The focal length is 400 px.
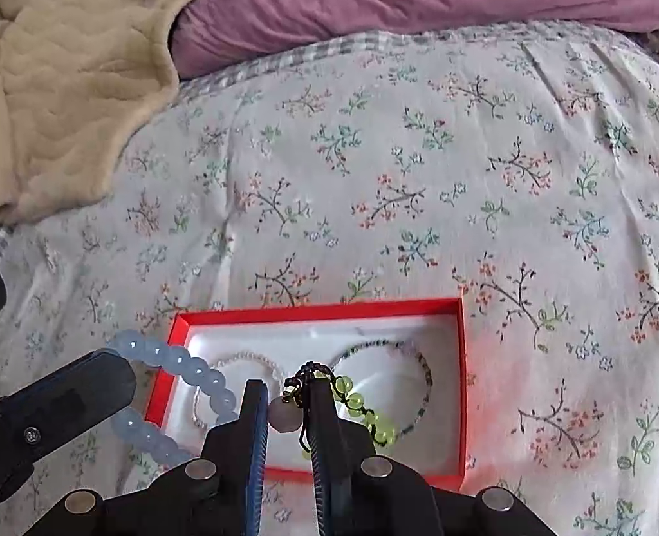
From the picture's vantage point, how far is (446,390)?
0.186 m

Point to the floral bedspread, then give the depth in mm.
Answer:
[560,179], 274 mm

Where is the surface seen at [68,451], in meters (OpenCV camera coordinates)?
(-0.224, 0.158, 0.261)

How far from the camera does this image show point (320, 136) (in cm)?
35.1

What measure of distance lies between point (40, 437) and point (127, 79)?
0.618 m

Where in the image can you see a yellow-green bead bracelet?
[360,411]

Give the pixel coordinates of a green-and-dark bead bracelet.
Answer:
(421, 372)

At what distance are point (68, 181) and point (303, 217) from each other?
370 millimetres

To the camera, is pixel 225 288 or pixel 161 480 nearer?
pixel 161 480

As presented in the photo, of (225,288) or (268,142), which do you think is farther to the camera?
(268,142)

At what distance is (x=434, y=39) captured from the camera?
0.426m

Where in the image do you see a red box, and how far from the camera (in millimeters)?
[460, 372], 184 millimeters

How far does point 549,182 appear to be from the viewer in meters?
0.276

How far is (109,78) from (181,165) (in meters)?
0.289

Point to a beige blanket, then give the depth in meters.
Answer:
(45,82), 0.557 meters

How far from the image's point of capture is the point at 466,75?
336 millimetres

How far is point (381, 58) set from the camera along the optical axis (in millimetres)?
396

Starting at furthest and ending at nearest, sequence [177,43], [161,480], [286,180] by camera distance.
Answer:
[177,43], [286,180], [161,480]

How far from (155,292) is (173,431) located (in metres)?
0.157

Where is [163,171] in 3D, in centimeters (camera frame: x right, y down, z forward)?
(-18.5, -11.2, 41.3)

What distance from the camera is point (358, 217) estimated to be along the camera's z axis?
320mm

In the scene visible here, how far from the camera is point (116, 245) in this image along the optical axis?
0.421m
